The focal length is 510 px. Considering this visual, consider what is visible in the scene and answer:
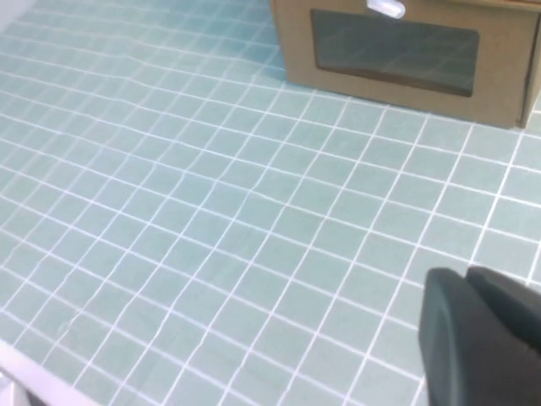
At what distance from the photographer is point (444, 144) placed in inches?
21.48

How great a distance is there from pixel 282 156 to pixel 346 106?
0.102 meters

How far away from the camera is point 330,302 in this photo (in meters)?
0.467

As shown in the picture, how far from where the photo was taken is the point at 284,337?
45.2 centimetres

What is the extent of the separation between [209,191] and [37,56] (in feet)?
1.517

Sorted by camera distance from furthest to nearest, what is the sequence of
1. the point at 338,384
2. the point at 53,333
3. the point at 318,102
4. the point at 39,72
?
the point at 39,72 > the point at 318,102 > the point at 53,333 > the point at 338,384

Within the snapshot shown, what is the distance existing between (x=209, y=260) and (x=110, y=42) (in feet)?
1.555

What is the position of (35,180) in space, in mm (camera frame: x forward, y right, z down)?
(655, -291, -36)

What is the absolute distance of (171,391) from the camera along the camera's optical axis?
17.50 inches

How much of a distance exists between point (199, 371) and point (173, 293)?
8.8 cm

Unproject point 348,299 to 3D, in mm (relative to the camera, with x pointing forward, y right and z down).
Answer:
(466, 77, 82)

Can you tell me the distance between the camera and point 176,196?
0.596 m

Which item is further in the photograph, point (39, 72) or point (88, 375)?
point (39, 72)

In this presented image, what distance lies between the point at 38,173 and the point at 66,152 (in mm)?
48

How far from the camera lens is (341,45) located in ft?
1.833

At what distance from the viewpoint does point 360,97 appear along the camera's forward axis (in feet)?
1.987

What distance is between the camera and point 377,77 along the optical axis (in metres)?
0.566

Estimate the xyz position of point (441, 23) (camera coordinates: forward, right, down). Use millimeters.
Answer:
(475, 164, -171)

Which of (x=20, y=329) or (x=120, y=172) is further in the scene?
(x=120, y=172)

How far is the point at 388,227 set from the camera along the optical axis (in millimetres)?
503

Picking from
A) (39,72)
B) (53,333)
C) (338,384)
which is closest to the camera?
(338,384)

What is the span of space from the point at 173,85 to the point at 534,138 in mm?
456

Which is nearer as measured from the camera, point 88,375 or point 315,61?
point 88,375
